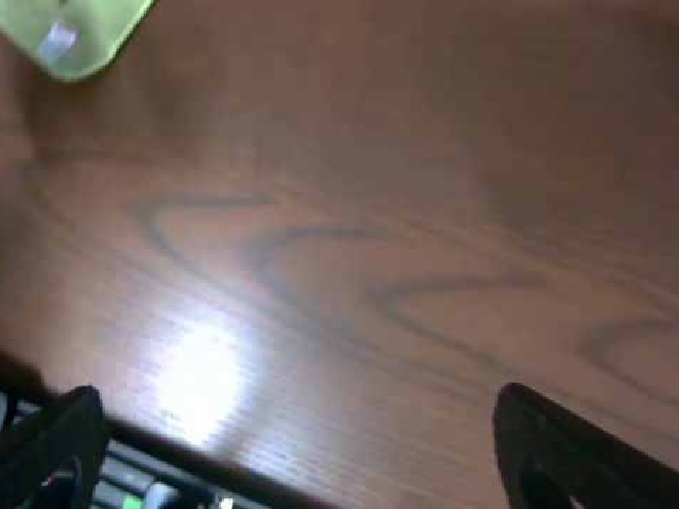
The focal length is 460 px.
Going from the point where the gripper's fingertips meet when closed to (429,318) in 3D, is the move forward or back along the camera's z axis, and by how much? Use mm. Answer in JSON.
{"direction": "forward", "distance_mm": 233}

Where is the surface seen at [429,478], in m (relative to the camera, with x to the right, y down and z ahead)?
(0.062, 0.157, 0.327)

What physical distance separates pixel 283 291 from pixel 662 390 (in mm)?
256

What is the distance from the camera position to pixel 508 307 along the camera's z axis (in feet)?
1.059

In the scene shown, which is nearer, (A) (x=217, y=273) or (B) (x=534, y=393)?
(B) (x=534, y=393)

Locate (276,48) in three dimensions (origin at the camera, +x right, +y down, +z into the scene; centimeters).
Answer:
(-4.7, -15.3, 33.6)

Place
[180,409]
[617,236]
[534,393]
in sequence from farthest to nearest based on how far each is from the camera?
[180,409], [617,236], [534,393]

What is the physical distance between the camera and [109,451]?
1.075 feet

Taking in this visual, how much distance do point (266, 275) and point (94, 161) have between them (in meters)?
0.169

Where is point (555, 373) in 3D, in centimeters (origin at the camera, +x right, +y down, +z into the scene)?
(14.2, 8.0, 32.0)

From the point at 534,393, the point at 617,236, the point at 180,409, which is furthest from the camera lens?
the point at 180,409

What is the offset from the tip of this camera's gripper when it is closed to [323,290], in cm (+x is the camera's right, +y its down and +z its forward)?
(-0.3, -0.8, 23.9)

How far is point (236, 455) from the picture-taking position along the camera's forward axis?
1.114 feet

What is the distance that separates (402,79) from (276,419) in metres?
0.262

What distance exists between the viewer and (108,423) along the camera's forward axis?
0.349m

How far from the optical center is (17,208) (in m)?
0.356

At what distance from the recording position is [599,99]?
318 millimetres

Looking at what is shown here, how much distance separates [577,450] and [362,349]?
0.862 feet

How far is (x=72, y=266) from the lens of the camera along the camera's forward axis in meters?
0.351

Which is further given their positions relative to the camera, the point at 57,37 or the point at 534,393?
the point at 57,37

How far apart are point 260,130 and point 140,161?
10.0 centimetres

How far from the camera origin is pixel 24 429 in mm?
68

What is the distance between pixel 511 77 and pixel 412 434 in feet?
0.838

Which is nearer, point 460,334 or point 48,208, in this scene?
point 460,334

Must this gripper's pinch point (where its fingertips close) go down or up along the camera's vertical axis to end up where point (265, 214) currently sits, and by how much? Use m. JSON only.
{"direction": "up", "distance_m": 0.064}

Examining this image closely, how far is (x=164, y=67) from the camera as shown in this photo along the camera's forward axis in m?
0.344

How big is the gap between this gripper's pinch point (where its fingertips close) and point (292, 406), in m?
0.255
